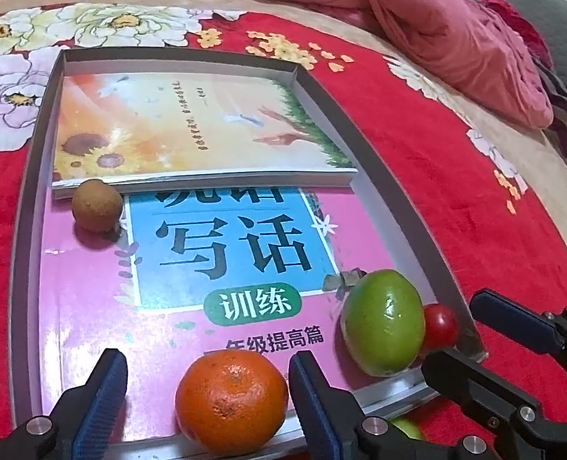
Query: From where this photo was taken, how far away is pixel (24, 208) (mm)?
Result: roughly 128mm
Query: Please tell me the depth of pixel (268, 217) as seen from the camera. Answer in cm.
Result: roughly 20.8cm
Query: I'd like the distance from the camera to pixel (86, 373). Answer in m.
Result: roughly 0.118m
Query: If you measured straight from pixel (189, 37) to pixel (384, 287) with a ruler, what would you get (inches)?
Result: roughly 13.0in
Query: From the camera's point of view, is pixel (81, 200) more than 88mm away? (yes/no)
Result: yes
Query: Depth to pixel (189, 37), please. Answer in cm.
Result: roughly 33.6cm
